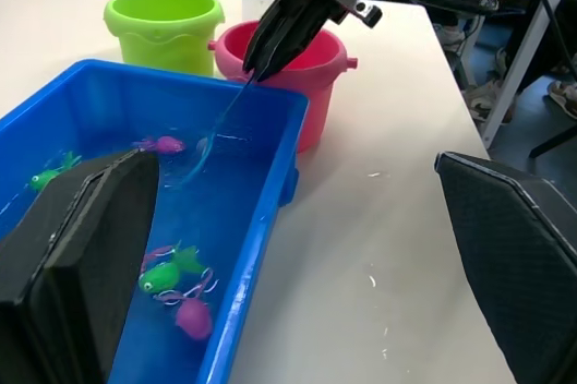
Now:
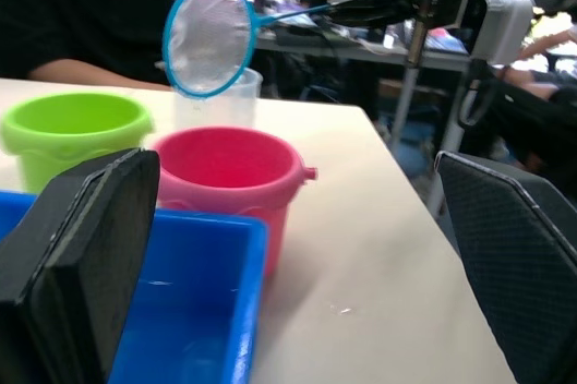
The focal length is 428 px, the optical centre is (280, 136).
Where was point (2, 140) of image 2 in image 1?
[107, 25]
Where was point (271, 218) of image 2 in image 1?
[313, 94]
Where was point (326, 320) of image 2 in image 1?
[356, 180]
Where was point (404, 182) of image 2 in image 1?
[449, 78]
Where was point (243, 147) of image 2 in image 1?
hidden
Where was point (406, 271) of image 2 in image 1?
[432, 151]
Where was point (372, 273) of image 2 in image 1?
[402, 150]
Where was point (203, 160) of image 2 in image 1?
hidden
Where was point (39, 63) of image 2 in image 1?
out of view
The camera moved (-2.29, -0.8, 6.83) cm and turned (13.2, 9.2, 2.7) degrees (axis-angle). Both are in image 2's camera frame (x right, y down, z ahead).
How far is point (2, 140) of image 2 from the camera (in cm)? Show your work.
Same point in image 1: (107, 25)
Lens distortion: small
With the camera's turn undone = (107, 25) rotated by (-13.2, -9.2, -2.7) degrees = (25, 132)
Shift in x = 25 − 2 = 23 px
Pixels from centre = 25 − 280 = -255 px
Depth = (focal length × move right − pixels from centre × move ahead) ÷ shift = (428 × (-2.29) − (-255) × 6.83) ÷ 23 = (-980.12 − (-1741.65)) ÷ 23 = 761.53 ÷ 23 = 33.1 cm
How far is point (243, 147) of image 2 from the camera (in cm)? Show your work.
Same point in image 1: hidden, so can't triangulate
Depth by eye ≈ 38.1 cm
